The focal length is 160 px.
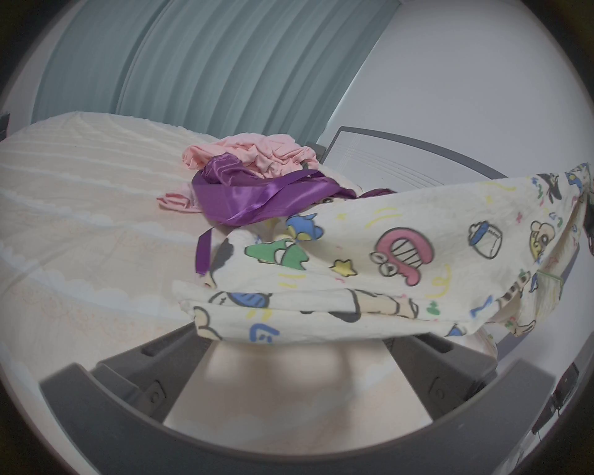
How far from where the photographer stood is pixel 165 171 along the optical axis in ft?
0.725

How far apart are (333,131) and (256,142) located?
114.2 cm

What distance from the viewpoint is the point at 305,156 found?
1.305ft

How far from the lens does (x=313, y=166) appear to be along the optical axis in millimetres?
435

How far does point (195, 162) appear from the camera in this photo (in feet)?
0.934

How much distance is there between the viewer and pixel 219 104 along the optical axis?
903 mm

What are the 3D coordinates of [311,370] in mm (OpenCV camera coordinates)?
(11, 96, 95)

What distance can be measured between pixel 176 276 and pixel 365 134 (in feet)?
3.702

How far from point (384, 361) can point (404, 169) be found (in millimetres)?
770

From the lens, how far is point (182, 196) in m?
0.167

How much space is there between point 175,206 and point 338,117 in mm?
1488

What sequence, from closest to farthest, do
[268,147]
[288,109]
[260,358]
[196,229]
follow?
1. [260,358]
2. [196,229]
3. [268,147]
4. [288,109]

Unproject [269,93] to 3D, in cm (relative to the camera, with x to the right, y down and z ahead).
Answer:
(-20.1, -110.8, 97.5)

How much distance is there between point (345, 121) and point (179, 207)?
1.361 m

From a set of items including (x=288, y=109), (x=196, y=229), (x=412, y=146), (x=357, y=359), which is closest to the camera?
(x=357, y=359)

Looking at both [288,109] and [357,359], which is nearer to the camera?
[357,359]

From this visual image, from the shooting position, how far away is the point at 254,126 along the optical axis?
1.098 metres

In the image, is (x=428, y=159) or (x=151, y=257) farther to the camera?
(x=428, y=159)

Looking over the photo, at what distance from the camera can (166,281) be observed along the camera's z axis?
97 mm

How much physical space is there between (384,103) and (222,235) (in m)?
1.220

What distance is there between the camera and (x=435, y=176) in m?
0.489

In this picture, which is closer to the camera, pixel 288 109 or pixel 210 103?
pixel 210 103

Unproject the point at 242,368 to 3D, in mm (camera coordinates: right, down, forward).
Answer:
(-33, 80, 78)
